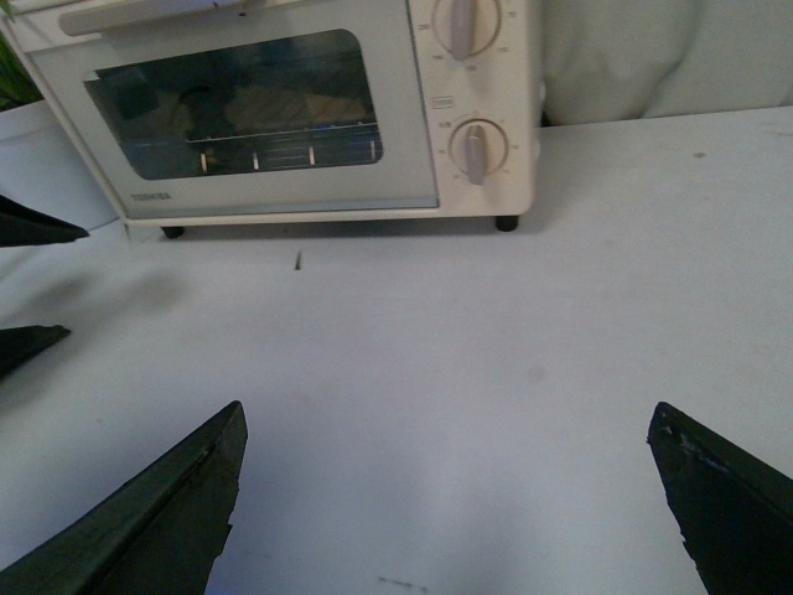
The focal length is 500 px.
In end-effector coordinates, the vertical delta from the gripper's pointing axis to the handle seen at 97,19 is 2.8 inches up.
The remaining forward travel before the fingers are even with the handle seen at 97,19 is 10.9 inches.
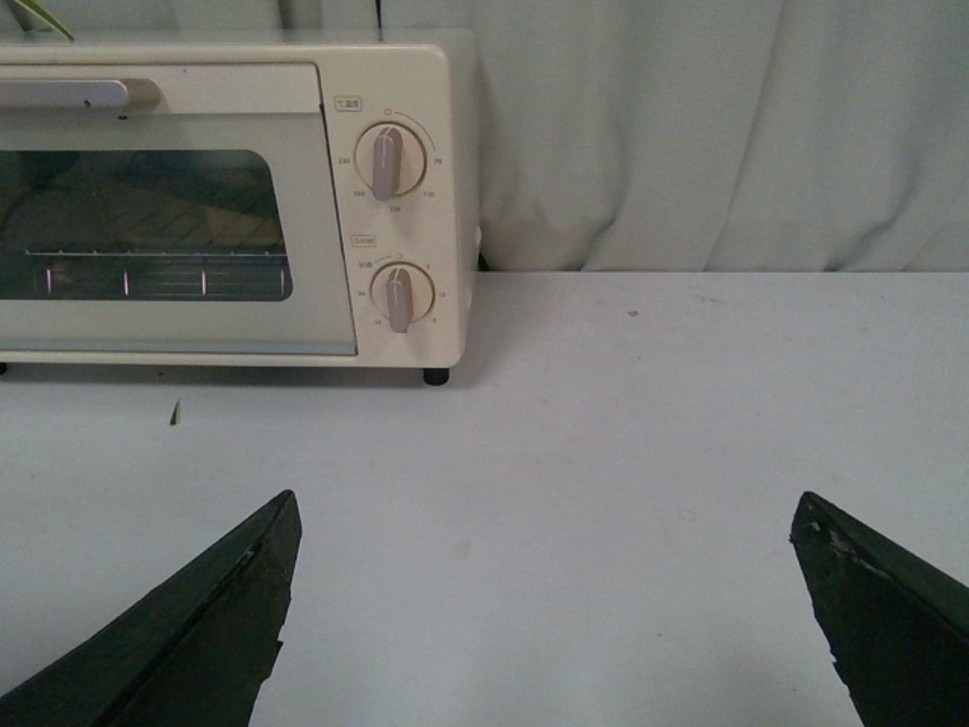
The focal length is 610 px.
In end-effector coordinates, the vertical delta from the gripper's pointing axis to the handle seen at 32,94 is 1.7 inches up.
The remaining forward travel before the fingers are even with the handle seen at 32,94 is 8.7 inches.
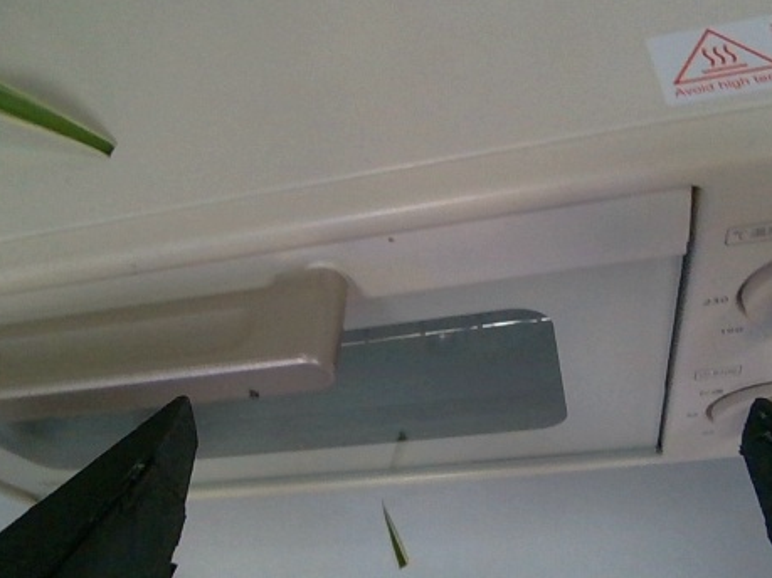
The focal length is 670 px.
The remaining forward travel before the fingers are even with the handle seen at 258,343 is 1.6 inches.
